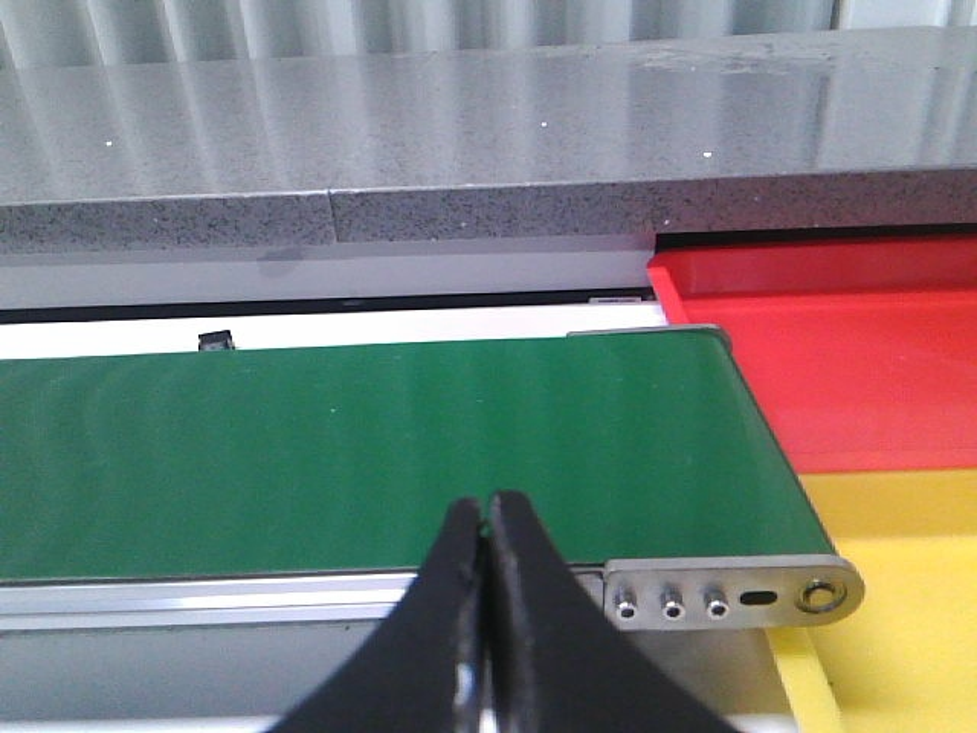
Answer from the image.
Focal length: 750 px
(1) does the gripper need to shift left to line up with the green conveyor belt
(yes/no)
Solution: yes
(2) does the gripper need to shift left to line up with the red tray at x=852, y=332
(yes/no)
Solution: no
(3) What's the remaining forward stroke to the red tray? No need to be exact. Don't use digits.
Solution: fourteen inches
